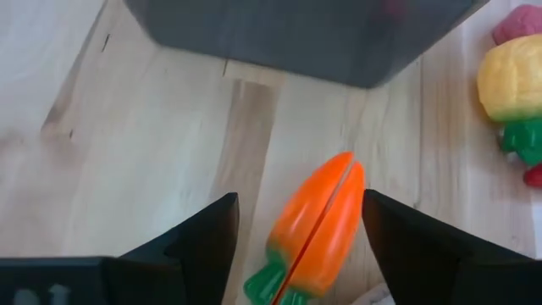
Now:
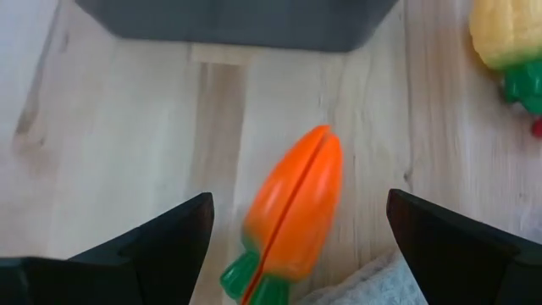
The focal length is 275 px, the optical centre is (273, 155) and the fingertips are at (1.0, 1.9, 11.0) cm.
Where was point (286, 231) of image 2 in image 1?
[313, 247]
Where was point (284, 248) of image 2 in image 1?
[311, 263]
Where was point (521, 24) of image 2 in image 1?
[523, 87]
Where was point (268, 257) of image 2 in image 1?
[295, 271]
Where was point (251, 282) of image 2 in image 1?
[277, 293]
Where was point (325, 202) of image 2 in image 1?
[349, 224]
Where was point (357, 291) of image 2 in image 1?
out of view
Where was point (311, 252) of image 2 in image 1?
[334, 270]
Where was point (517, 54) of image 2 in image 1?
[517, 111]
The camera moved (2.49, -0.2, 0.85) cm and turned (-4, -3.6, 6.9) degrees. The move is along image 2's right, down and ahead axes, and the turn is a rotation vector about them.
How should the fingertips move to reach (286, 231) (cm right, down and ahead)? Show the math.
Same point in image 1: (313, 247)
Lens distortion: small
Corrected for the turn = (313, 247) rotated by (4, 3.6, -6.9) degrees = (339, 221)
Parallax in x = 339 − 286 = 53 px
Pixels from centre = 339 − 273 = 66 px
Depth = (focal length × move right − pixels from centre × move ahead) ÷ parallax = (275 × 2.49 − 66 × 0.85) ÷ 53 = (684.75 − 56.1) ÷ 53 = 628.65 ÷ 53 = 11.9 cm
Right of the camera = (x − centre x) × depth ÷ focal length = (286 − 273) × 11.9 ÷ 275 = 0.6 cm
Down from the camera = (y − centre y) × depth ÷ focal length = (231 − 155) × 11.9 ÷ 275 = 3.3 cm
From the fingertips = (right, down, depth) − fingertips = (0.6, 3.3, 11.9) − (1.0, 1.9, 11.0) = (-0.4, 1.4, 0.9) cm
Would the fingertips close on that exact spot? maybe
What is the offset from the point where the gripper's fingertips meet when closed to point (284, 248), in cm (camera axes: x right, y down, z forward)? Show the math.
Same point in image 1: (311, 263)
Lens distortion: small
Corrected for the turn = (311, 263) rotated by (4, 3.6, -6.9) degrees = (339, 236)
Parallax in x = 339 − 284 = 55 px
Pixels from centre = 339 − 273 = 66 px
Depth = (focal length × move right − pixels from centre × move ahead) ÷ parallax = (275 × 2.49 − 66 × 0.85) ÷ 55 = (684.75 − 56.1) ÷ 55 = 628.65 ÷ 55 = 11.4 cm
Right of the camera = (x − centre x) × depth ÷ focal length = (284 − 273) × 11.4 ÷ 275 = 0.5 cm
Down from the camera = (y − centre y) × depth ÷ focal length = (248 − 155) × 11.4 ÷ 275 = 3.9 cm
From the fingertips = (right, down, depth) − fingertips = (0.5, 3.9, 11.4) − (1.0, 1.9, 11.0) = (-0.5, 2.0, 0.4) cm
Would the fingertips close on that exact spot? no
